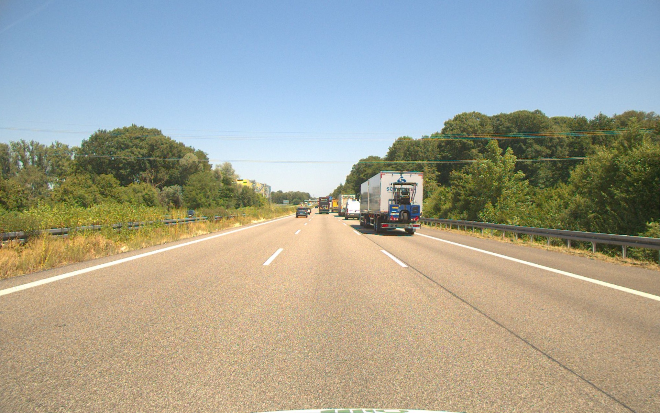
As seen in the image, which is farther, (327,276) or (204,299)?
(327,276)

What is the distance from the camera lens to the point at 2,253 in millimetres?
12485

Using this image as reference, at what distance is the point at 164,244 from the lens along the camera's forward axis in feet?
72.7

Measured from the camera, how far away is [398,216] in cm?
3058

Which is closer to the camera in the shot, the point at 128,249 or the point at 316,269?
the point at 316,269

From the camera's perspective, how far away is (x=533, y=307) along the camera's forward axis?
8.77m

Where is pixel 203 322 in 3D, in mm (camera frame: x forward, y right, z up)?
(7276, -1725, -1488)

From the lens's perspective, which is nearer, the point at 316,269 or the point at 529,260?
the point at 316,269

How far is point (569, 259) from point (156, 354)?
15018mm

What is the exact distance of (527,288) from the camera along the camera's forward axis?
1080 centimetres

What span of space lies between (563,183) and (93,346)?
103ft

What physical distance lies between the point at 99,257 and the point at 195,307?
933 cm

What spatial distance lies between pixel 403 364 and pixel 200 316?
3.39 m

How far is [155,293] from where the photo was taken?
978 centimetres

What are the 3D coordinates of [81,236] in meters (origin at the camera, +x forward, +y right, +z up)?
(17.54, -8.03, -0.99)

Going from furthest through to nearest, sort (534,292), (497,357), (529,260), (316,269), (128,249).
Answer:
(128,249)
(529,260)
(316,269)
(534,292)
(497,357)

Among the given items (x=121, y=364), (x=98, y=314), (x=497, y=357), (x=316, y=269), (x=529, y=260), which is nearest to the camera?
(x=121, y=364)

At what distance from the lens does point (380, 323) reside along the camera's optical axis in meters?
7.38

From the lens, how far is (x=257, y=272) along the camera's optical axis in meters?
13.2

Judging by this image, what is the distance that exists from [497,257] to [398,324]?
11386 millimetres

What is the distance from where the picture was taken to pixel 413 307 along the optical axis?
864 cm

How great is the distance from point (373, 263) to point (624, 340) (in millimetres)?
9080

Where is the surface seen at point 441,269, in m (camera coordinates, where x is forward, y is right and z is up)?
(14.17, 2.71, -1.60)
